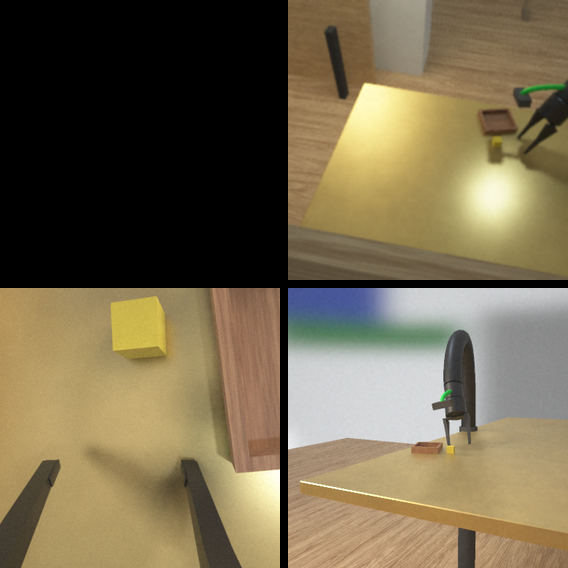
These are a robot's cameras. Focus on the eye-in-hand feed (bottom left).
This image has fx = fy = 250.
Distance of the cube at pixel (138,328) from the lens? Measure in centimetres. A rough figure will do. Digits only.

12

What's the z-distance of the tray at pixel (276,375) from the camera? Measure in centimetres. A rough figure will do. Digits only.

12

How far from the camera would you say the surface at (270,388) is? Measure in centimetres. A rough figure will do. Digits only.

12

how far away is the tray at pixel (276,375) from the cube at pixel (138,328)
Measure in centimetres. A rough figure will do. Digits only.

7

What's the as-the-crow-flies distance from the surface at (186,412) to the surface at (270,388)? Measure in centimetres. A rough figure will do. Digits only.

4

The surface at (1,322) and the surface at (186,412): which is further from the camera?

surface at (1,322)

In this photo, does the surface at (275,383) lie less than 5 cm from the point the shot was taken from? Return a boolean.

False

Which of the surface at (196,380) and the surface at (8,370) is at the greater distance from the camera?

surface at (8,370)

